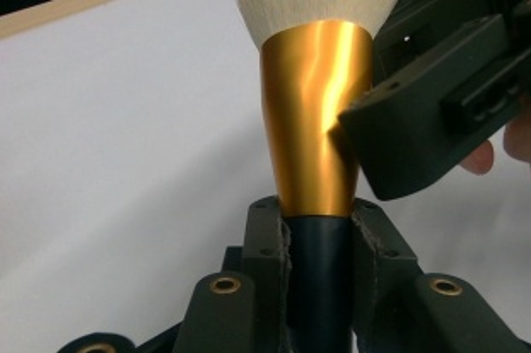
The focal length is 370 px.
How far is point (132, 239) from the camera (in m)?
0.200
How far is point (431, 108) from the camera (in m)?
0.069
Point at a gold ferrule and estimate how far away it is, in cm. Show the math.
Pixel: (316, 55)
Edges: (316, 23), (316, 214)
Size in pixels = 214 − 23 = 191 px
Real size ≈ 4.0 cm
Distance from the camera = focal length × real size / size in pixels = 370 × 4.0 / 191 = 7.7 cm
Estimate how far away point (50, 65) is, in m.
0.312
